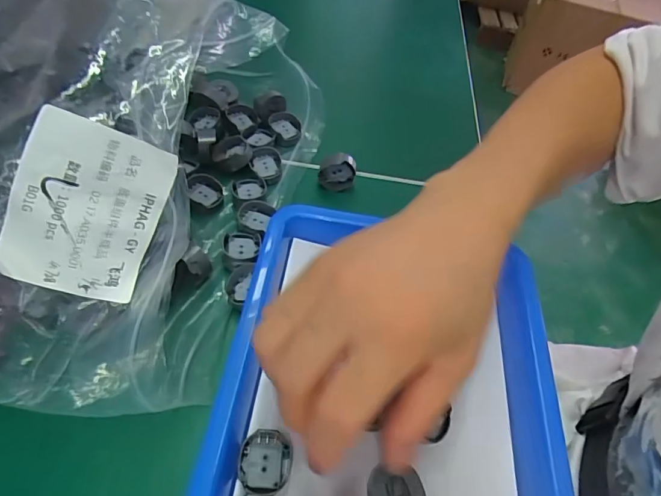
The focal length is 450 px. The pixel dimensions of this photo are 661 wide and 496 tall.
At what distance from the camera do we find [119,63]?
0.681 feet

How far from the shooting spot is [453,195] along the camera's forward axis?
21.5 centimetres

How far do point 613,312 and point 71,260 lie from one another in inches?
50.49

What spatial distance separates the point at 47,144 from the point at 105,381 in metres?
0.125

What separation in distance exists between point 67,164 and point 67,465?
0.490 ft

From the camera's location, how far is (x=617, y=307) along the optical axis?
116.6 cm

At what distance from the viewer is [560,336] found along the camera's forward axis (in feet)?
3.704

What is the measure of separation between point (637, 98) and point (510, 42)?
2.038 meters

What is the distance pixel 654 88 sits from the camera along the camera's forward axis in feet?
0.901

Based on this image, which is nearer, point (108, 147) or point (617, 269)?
point (108, 147)

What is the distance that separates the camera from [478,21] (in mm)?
2011

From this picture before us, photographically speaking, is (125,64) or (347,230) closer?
(125,64)

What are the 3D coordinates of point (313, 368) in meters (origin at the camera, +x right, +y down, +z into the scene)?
(-0.007, 0.048, 0.179)

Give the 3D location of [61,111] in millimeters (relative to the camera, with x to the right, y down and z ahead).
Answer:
(-115, -58, 192)

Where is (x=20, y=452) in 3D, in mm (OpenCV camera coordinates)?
(-153, 101, 222)

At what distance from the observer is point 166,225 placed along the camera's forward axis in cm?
22.8

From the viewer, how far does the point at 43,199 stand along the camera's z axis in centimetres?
19.7

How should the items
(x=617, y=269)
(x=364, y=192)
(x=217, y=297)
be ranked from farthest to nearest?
1. (x=617, y=269)
2. (x=364, y=192)
3. (x=217, y=297)

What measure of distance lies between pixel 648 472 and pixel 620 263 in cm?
118.4

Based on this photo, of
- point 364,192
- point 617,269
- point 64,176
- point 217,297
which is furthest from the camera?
point 617,269

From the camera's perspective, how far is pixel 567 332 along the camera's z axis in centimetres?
113.1

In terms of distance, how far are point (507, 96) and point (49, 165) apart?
6.708 feet

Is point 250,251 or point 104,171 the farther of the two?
point 250,251
